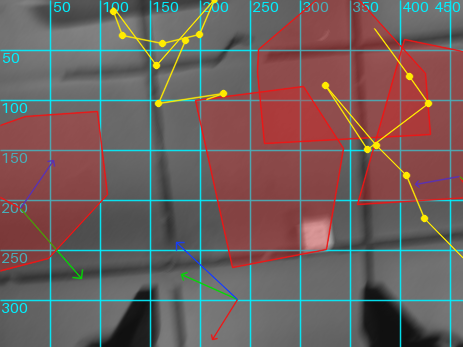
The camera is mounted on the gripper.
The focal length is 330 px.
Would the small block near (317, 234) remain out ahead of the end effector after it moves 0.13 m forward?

Yes.

